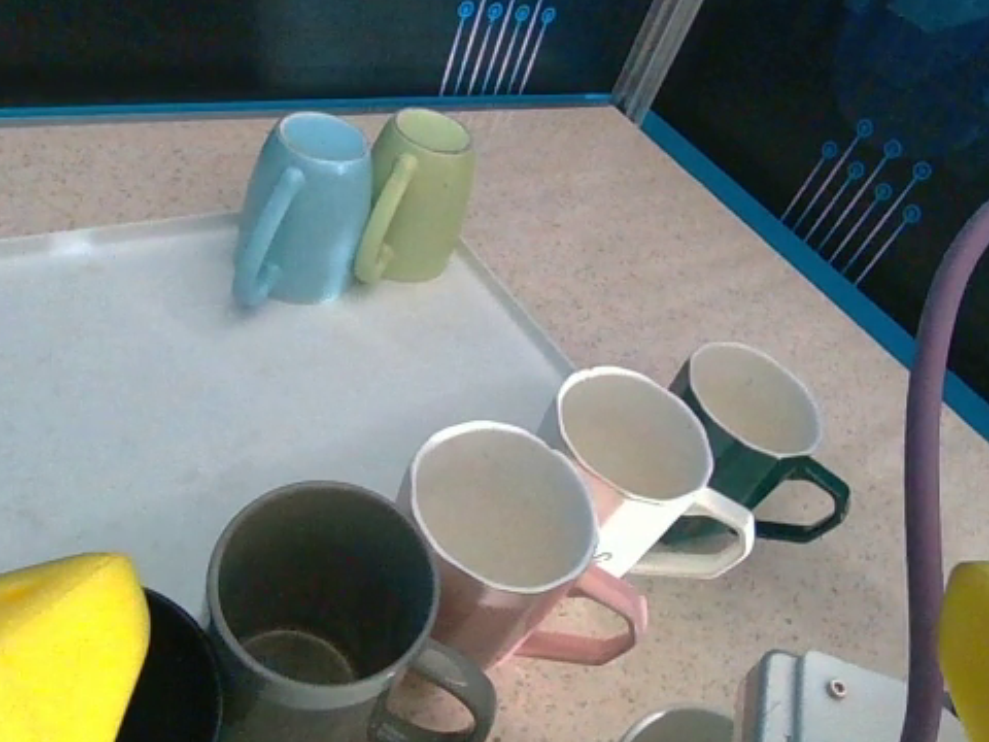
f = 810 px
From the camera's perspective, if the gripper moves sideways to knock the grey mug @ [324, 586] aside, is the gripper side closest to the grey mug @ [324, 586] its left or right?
left
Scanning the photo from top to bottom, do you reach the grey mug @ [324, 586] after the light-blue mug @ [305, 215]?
yes
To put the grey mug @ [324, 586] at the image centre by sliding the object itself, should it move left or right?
right
